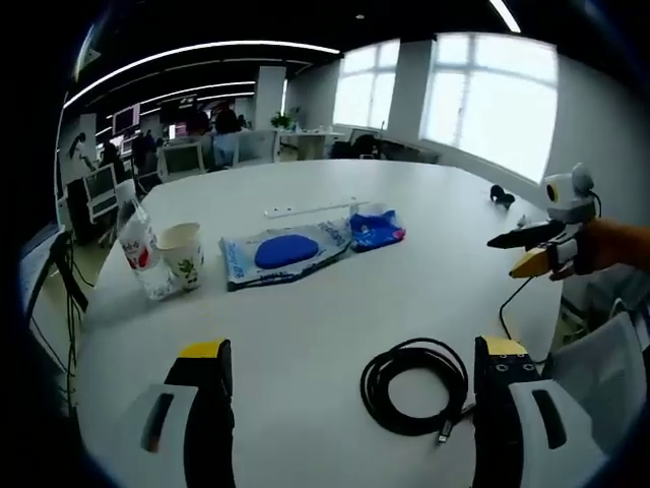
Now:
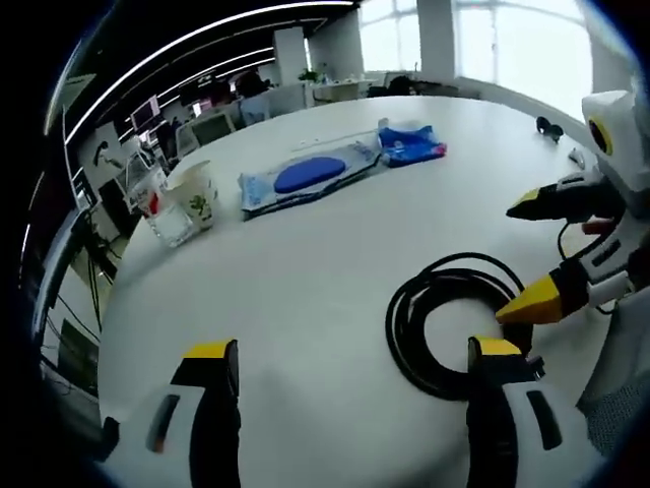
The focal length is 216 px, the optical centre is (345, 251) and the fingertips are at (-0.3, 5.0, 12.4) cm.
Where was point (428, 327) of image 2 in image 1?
[391, 388]
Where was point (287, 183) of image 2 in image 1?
[268, 259]
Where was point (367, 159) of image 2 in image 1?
[338, 244]
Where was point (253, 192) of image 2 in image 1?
[235, 261]
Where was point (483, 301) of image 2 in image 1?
[436, 373]
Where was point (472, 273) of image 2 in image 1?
[426, 351]
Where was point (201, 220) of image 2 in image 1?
[187, 281]
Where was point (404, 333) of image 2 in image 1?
[374, 392]
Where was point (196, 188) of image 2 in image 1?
[186, 252]
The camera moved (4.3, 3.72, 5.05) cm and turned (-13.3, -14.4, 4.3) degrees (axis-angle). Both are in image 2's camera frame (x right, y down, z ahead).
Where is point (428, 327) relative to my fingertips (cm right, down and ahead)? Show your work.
Same point in image 1: (391, 388)
Lens distortion: too large to triangulate
Depth ≈ 14.3 cm
Right of the camera ≈ 6.0 cm
Down from the camera ≈ 5.6 cm
From the fingertips = (right, down, depth) - fingertips = (6.0, 5.6, 14.3) - (-0.3, 5.0, 12.4) = (6.3, 0.6, 1.9) cm
Would closing now pinch that exact spot? no
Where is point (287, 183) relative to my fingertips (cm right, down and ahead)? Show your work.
Same point in image 1: (268, 259)
Lens distortion: small
With the camera's turn undone = (268, 259) rotated by (13.3, 14.4, -4.3) degrees = (324, 213)
Shift in x = 324 - 287 = 37 px
Pixels from centre = 324 - 345 = -21 px
Depth = (focal length · move right - pixels from centre · move ahead) / shift = (216 · 4.3 - (-21) · 5.05) / 37 = (928.8 - (-106.05)) / 37 = 1034.85 / 37 = 28.0 cm
Right of the camera ≈ -8.0 cm
Down from the camera ≈ -9.3 cm
From the fingertips = (right, down, depth) - fingertips = (-8.0, -9.3, 28.0) - (-0.3, 5.0, 12.4) = (-7.7, -14.3, 15.6) cm
Would closing now pinch that exact spot? no
